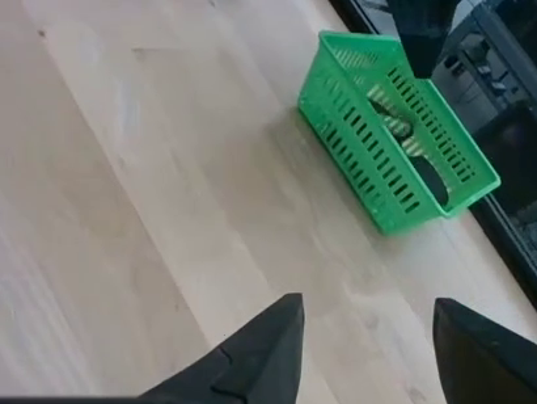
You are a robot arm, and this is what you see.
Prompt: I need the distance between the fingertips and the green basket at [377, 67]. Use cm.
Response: approx. 31.1 centimeters

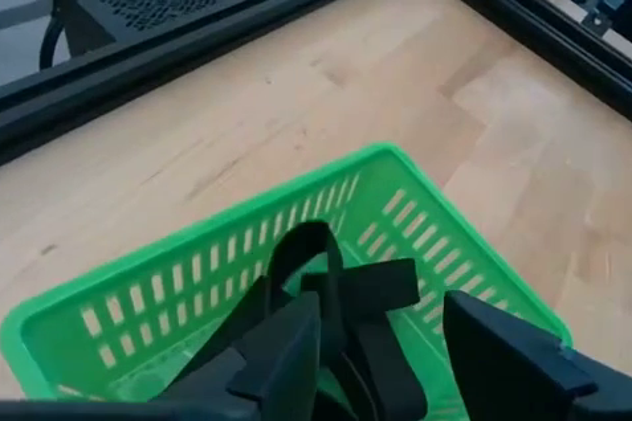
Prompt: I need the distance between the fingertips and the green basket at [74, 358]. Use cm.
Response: approx. 10.0 centimeters

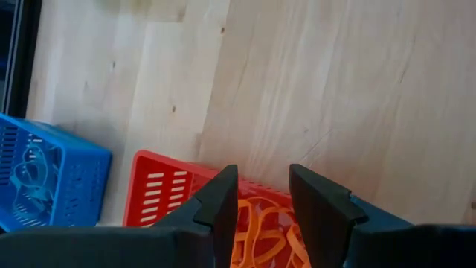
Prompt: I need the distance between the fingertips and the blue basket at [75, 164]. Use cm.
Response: approx. 19.7 centimeters

